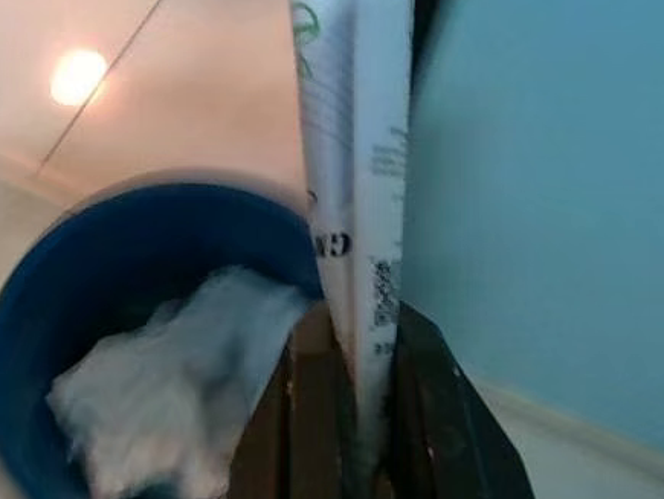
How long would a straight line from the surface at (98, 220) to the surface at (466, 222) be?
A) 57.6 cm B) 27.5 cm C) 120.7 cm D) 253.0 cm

B)

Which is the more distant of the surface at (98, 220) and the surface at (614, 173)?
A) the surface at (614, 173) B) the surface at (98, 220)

B)

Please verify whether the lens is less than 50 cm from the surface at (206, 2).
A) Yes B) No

B)

